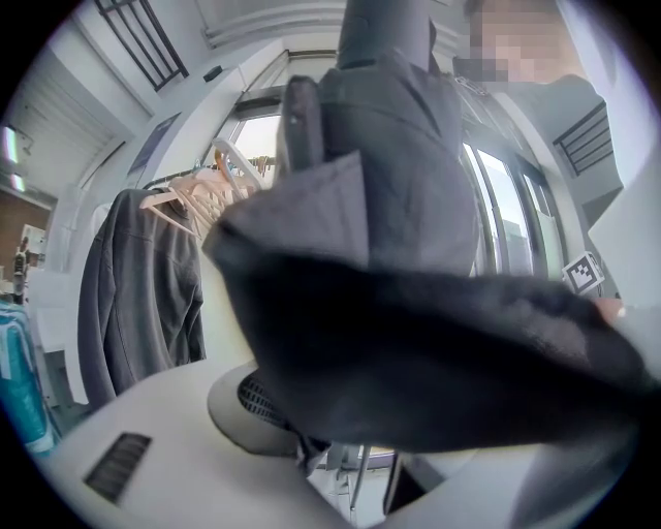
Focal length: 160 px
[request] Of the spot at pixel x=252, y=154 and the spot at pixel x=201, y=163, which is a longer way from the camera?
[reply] spot at pixel x=252, y=154
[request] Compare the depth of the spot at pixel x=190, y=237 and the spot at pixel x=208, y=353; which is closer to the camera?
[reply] spot at pixel x=190, y=237
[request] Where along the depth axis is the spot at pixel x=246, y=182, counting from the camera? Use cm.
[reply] 32.8
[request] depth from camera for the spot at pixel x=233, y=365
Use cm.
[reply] 61.2
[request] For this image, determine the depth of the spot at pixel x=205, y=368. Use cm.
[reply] 56.4
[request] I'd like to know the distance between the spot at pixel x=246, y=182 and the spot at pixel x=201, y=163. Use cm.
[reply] 80.7
